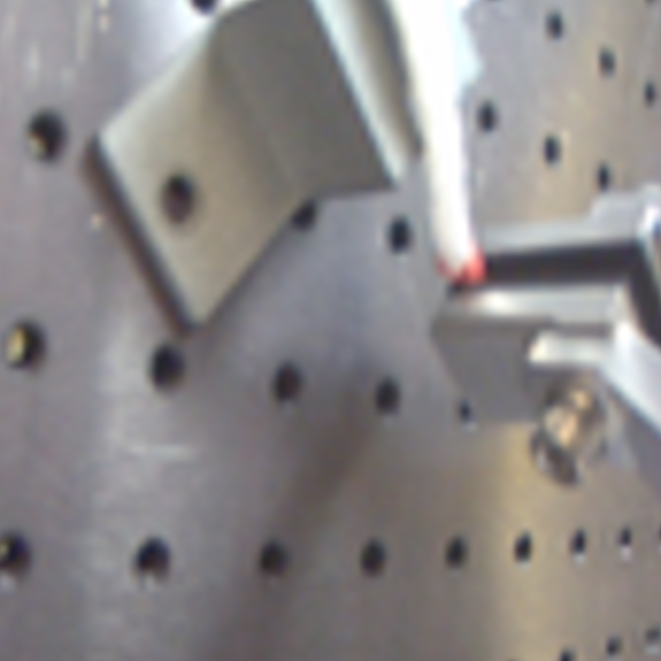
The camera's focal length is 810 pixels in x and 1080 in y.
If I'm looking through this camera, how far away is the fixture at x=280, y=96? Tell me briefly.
The fixture at x=280, y=96 sits about 131 mm away.
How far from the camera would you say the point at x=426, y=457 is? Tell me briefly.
I'd say 169 mm.
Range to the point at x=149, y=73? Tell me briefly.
Around 128 mm.
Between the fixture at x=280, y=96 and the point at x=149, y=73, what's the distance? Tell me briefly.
About 22 mm apart.
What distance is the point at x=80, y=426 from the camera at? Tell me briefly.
Close to 122 mm.
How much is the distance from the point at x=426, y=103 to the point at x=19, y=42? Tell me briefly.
Approximately 62 mm.
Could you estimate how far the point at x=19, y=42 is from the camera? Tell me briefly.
Somewhere near 114 mm.
